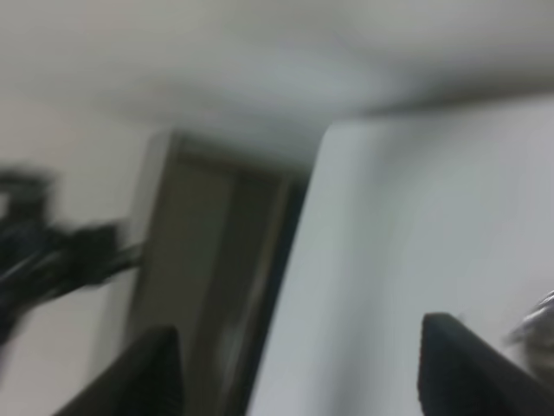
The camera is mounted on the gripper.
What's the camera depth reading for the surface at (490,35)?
It's about 41.3 cm away.
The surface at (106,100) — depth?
Somewhere near 99.3 cm.
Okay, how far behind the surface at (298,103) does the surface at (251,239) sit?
Approximately 111.0 cm.
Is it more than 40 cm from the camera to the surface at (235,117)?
Yep
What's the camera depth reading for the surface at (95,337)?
115.3 cm or so.
